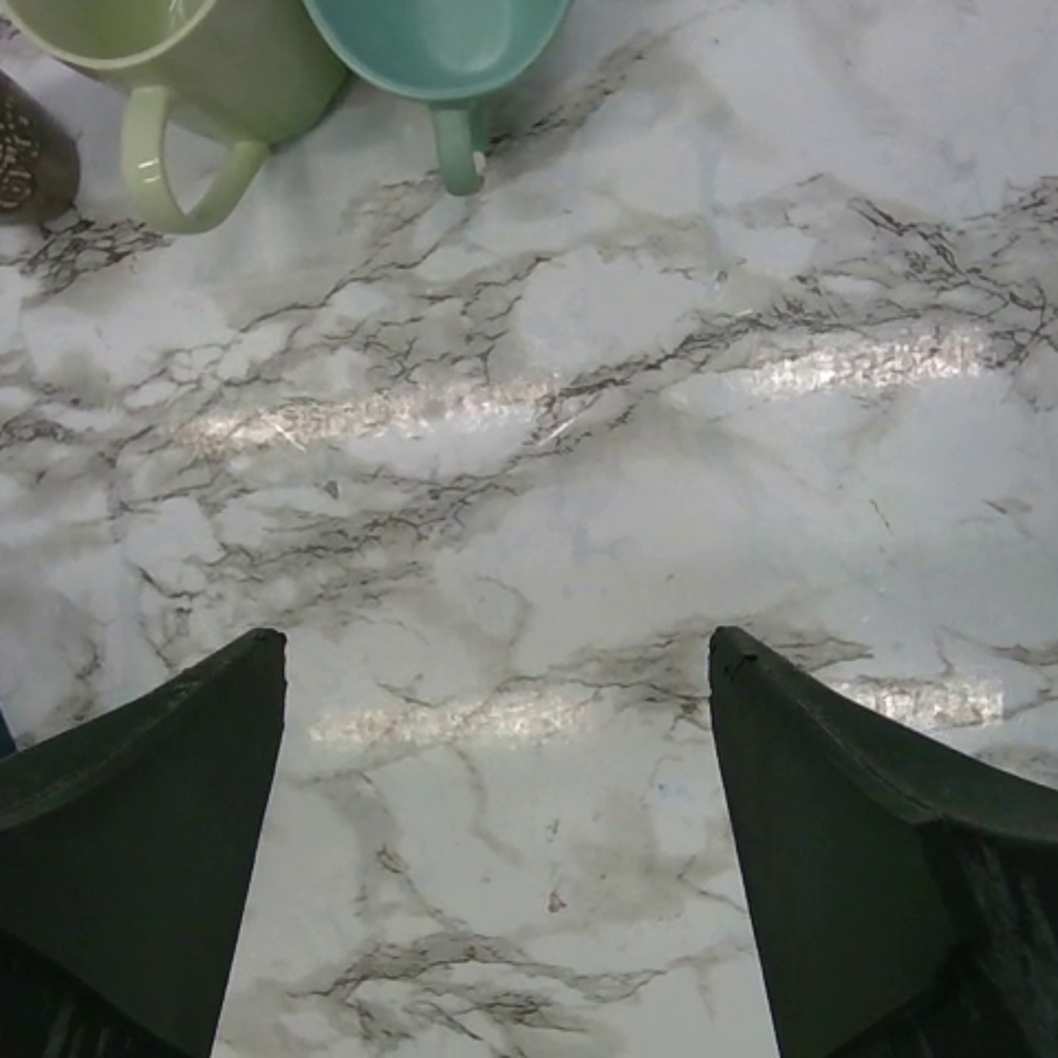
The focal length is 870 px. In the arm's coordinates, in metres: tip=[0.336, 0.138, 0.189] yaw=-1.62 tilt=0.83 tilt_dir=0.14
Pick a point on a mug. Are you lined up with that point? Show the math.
Mug: pixel (243, 71)
Going straight down, the gripper lands at: (612, 557)
Gap right in the image ≈ -0.107 m
Gap up in the image ≈ 0.157 m
Image right, in the arm's axes = (cos(yaw), sin(yaw)) = (cos(-1.62), sin(-1.62)) = (-0.049, -0.999)
Image up, in the arm's axes = (-sin(yaw), cos(yaw)) = (0.999, -0.049)
Move = gap right × image right + gap up × image up = -0.107 × (-0.049, -0.999) + 0.157 × (0.999, -0.049) = (0.162, 0.099) m
Target = tip + move = (0.336, 0.138) + (0.162, 0.099) = (0.498, 0.237) m
Length of the move = √(0.162² + 0.099²) = 0.190 m
Lined up (within 0.02 m)? 0.190 ≥ 0.02, so no
